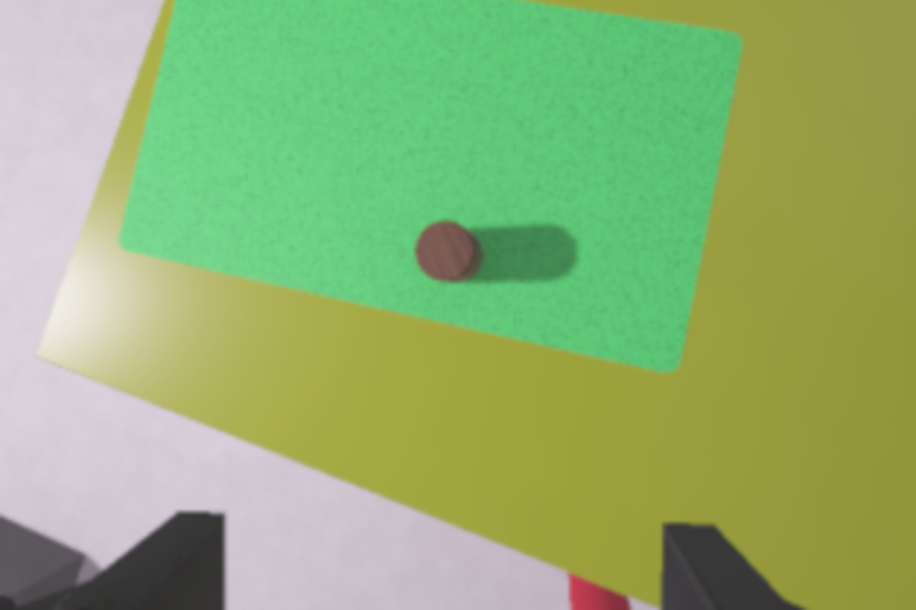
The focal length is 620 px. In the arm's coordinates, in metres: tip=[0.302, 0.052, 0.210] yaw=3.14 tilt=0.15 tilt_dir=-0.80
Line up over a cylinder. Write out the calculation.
Cylinder: at (447, 252)
Where the gripper would land: (520, 374)
Offset right in the picture: about -0.043 m
Offset up in the picture: about 0.079 m
Picture right, in the arm's axes = (cos(yaw), sin(yaw)) = (cos(3.14), sin(3.14)) = (-1.000, 0.002)
Picture up, in the arm's axes = (-sin(yaw), cos(yaw)) = (-0.002, -1.000)
Move = offset right * picture right + offset up * picture up = -0.043 * (-1.000, 0.002) + 0.079 * (-0.002, -1.000) = (0.043, -0.079) m
Target = tip + move = (0.302, 0.052) + (0.043, -0.079) = (0.345, -0.027) m
Distance to move = sqrt(0.043^2 + (-0.079)^2) = 0.090 m
Lined up already (within 0.02 m)? 0.090 >= 0.02, so no
